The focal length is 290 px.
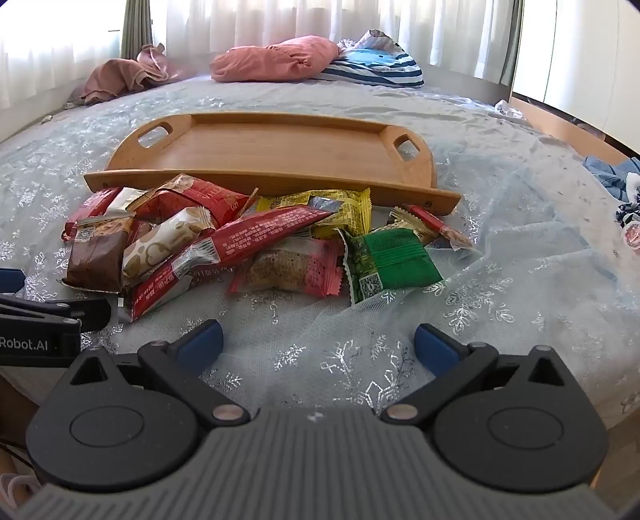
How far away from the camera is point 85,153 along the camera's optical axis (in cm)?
34.0

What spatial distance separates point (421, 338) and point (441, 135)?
51.8 cm

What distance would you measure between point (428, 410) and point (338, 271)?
0.395ft

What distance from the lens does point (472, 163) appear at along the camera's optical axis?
1.240 ft

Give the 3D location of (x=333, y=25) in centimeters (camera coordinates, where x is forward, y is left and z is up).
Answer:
(130.4, -9.5, 128.6)

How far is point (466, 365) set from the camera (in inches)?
2.78

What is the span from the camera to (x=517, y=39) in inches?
42.72

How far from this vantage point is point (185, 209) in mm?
180

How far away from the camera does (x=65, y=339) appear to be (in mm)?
92

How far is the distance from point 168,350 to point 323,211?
12.5 cm

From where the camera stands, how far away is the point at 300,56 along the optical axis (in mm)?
984

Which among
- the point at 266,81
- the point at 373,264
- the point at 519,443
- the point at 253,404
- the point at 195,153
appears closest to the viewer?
the point at 519,443

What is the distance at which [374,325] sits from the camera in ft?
0.467

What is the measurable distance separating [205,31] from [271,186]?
1781 mm

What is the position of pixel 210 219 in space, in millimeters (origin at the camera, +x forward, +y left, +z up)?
(178, 66, 23)

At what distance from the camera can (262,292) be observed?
16.8 cm

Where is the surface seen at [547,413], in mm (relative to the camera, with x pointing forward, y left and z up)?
(44, -50, -35)

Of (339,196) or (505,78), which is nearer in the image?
(339,196)

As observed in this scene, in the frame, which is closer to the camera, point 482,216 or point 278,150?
point 482,216

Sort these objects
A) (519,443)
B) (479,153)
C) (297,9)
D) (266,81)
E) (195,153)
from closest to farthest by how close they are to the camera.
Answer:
1. (519,443)
2. (195,153)
3. (479,153)
4. (266,81)
5. (297,9)

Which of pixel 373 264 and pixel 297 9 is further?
pixel 297 9

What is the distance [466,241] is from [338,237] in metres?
0.098

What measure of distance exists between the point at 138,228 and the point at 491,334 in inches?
9.46
